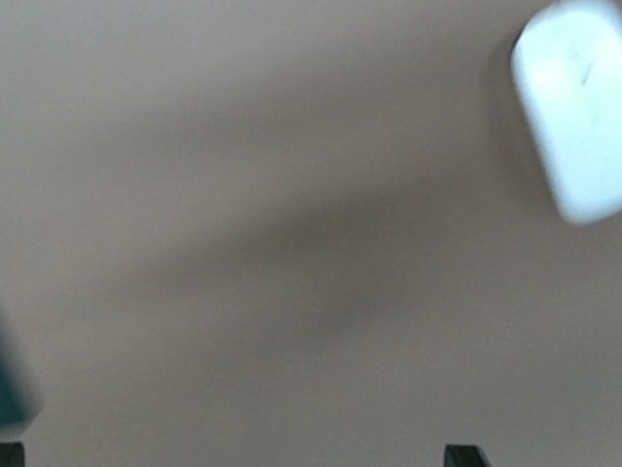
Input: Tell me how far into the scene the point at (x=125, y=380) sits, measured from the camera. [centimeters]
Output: 40.8 centimeters
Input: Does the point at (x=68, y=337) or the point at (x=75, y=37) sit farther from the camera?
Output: The point at (x=68, y=337)
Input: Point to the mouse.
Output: (x=584, y=105)
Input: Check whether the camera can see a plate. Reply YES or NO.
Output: NO
